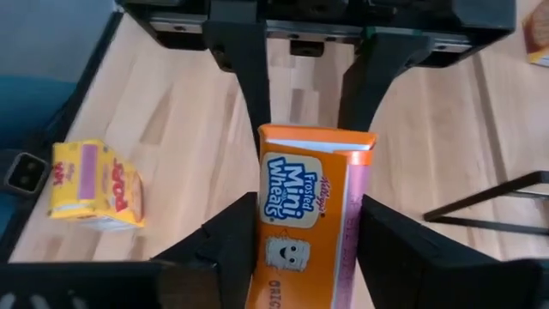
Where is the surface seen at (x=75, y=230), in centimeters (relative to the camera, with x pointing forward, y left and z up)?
(35.3, 26.2, -9.7)

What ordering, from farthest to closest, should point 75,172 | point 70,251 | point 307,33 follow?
point 70,251
point 75,172
point 307,33

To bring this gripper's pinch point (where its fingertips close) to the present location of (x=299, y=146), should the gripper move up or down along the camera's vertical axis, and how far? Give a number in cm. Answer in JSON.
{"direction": "up", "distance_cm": 2.1}

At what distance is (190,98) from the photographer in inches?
17.31

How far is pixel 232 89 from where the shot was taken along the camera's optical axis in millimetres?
451

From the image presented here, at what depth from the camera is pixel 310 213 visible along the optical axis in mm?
89

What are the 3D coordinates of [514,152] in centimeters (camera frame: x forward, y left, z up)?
(27.3, -23.1, 0.3)

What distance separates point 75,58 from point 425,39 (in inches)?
20.82

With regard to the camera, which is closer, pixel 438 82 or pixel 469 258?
pixel 469 258

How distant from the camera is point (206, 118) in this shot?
42.8 centimetres

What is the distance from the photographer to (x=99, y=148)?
27.5cm

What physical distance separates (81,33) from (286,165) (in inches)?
21.87

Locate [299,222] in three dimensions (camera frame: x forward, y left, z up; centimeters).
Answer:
(8.9, -0.6, -2.2)

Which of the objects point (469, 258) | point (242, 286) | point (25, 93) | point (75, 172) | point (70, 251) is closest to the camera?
point (469, 258)

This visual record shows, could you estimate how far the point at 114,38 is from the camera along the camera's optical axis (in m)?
0.474

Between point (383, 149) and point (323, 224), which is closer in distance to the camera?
point (323, 224)

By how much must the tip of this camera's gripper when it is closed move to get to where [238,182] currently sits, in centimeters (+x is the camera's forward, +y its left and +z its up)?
(28.4, 7.1, -2.0)

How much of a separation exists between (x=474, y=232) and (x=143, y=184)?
46.8 centimetres

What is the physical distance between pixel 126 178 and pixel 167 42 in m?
0.216

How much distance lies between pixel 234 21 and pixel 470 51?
0.120 m

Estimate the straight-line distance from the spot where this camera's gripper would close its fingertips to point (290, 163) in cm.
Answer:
2.6

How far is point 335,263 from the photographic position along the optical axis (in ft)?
0.288

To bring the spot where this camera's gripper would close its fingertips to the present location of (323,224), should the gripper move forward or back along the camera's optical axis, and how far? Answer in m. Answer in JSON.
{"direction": "back", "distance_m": 0.021}

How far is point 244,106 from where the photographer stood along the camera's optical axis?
44.1 cm

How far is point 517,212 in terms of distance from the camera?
15.99 inches

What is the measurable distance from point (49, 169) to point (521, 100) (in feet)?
1.913

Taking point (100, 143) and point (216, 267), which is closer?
point (216, 267)
